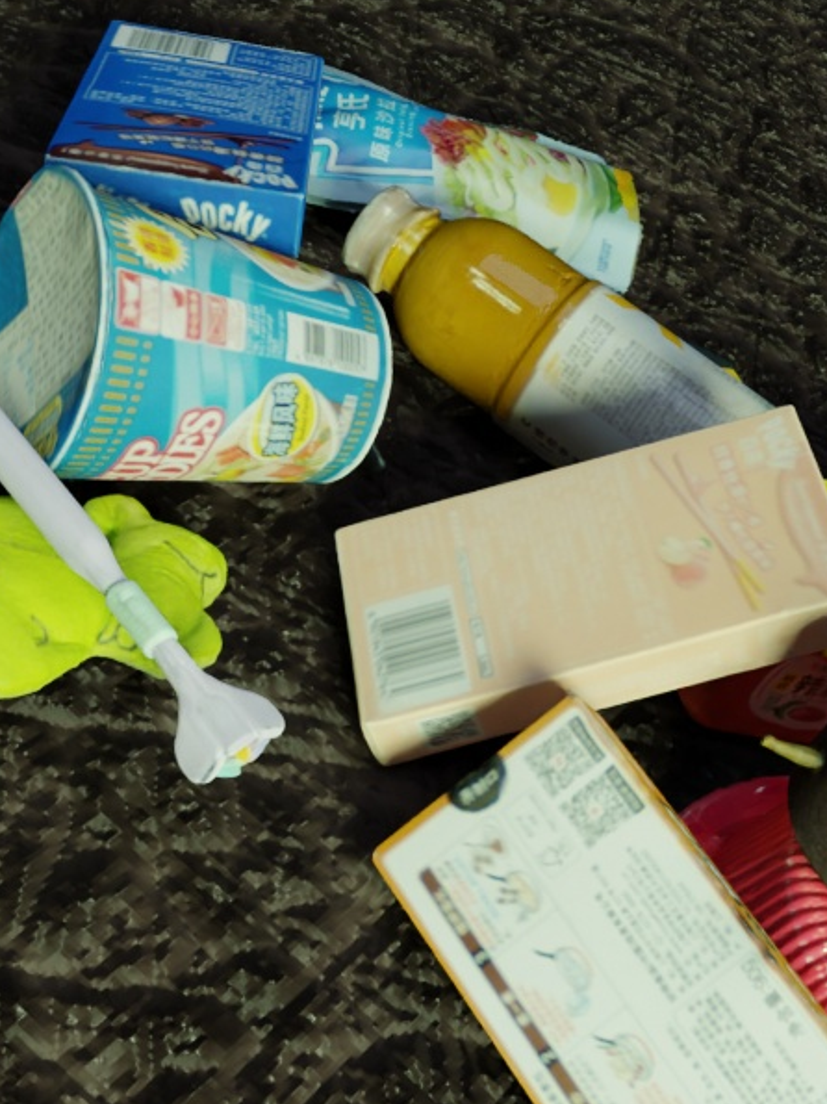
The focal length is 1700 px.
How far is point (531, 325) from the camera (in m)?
0.62
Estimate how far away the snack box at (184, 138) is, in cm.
62.2
